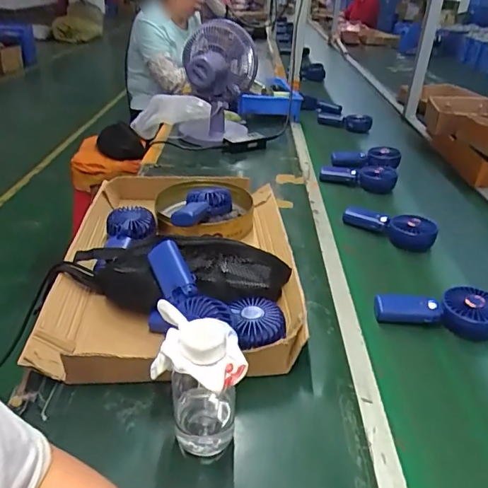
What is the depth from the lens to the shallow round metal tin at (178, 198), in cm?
86.0
